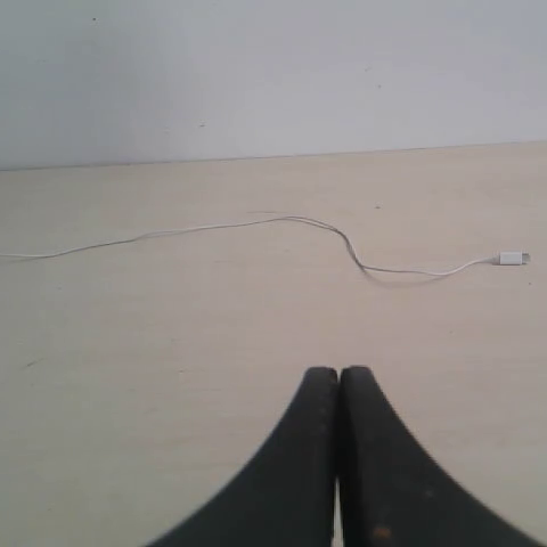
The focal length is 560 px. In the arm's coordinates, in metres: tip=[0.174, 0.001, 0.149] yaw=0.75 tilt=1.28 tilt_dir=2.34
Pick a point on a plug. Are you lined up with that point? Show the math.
Plug: pixel (511, 258)
Where the gripper would land if lowered straight down: below the picture
Gap right in the picture ≈ 0.147 m
Gap up in the picture ≈ 0.313 m
Picture right, in the arm's axes = (cos(yaw), sin(yaw)) = (cos(0.75), sin(0.75)) = (0.732, 0.682)
Picture up, in the arm's axes = (-sin(yaw), cos(yaw)) = (-0.682, 0.732)
Move = gap right * picture right + gap up * picture up = 0.147 * (0.732, 0.682) + 0.313 * (-0.682, 0.732) = (-0.106, 0.329) m
Goal = tip + move = (0.174, 0.001) + (-0.106, 0.329) = (0.068, 0.330) m
Distance to move = sqrt((-0.106)^2 + 0.329^2) = 0.346 m
Lined up (within 0.02 m)? 0.346 >= 0.02, so no
